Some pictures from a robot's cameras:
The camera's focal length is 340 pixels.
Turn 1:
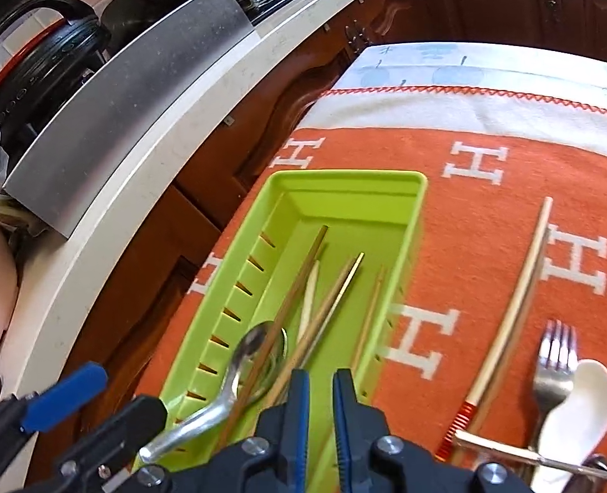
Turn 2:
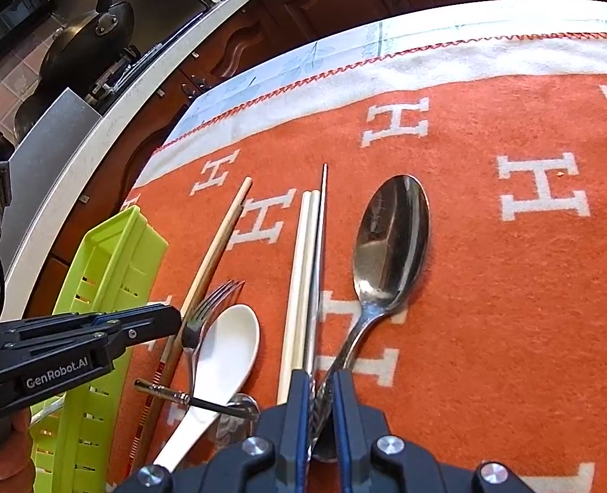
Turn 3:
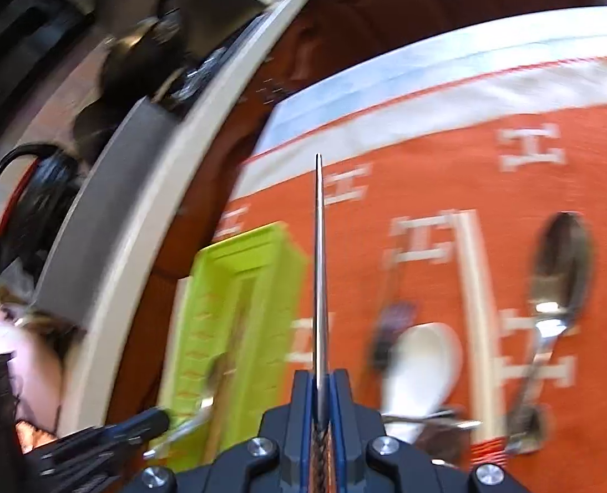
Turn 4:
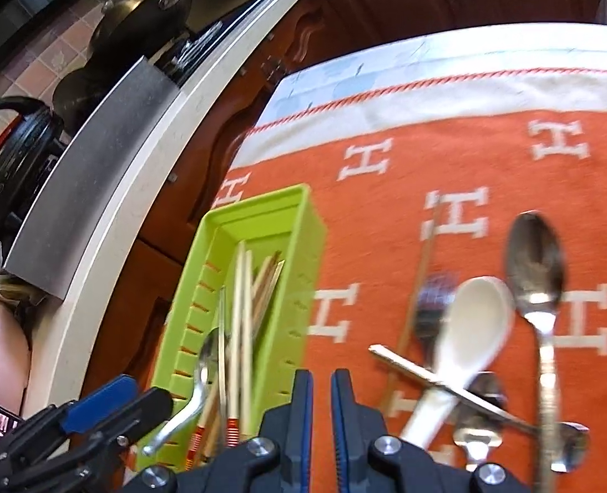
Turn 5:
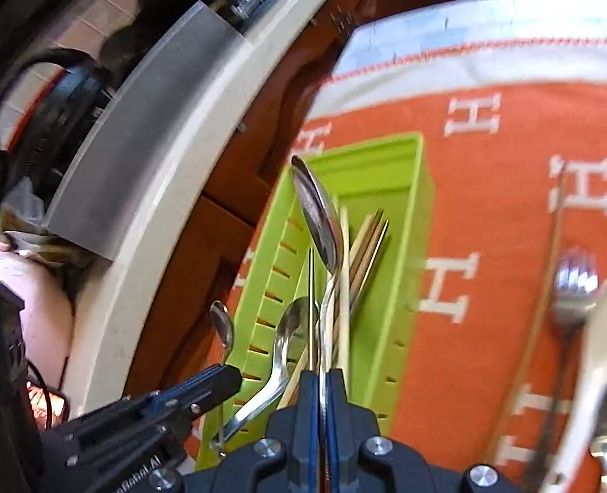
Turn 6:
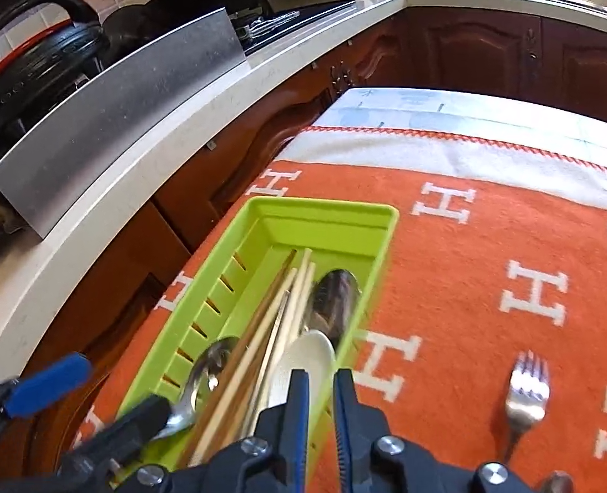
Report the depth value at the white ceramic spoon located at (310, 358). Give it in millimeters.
Maybe 176 millimetres.
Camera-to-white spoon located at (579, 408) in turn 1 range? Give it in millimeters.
Looks like 111 millimetres.
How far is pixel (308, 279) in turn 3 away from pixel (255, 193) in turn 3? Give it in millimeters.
183 millimetres or so.
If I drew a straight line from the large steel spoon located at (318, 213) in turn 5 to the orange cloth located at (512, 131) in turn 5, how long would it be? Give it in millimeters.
I get 177 millimetres.
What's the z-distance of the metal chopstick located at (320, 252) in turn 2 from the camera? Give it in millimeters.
About 182 millimetres.
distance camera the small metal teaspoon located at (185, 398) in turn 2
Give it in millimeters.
Somewhere near 161 millimetres.
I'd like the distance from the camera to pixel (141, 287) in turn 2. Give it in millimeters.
That's 254 millimetres.
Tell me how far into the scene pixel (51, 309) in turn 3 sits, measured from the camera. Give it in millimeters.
Close to 346 millimetres.
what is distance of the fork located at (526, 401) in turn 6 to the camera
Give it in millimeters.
The fork located at (526, 401) in turn 6 sits about 132 millimetres away.
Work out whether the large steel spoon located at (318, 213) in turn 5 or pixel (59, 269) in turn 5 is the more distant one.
Pixel (59, 269) in turn 5 is farther.
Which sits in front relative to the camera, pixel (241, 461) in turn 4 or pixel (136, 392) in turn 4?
Pretty sure it's pixel (241, 461) in turn 4.
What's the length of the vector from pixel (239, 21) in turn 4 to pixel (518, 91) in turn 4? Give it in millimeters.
About 575 millimetres apart.
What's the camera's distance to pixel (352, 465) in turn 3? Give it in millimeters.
67 millimetres or so.
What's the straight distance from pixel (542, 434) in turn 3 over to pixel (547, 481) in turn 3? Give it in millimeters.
That's roughly 27 millimetres.
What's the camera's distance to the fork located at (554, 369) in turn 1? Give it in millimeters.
Somewhere near 125 millimetres.
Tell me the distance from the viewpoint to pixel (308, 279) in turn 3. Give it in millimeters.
292 millimetres from the camera.
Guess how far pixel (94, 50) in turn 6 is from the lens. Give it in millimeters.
Roughly 350 millimetres from the viewpoint.
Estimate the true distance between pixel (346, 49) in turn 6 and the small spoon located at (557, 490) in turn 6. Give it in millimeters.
Straight line: 663 millimetres.
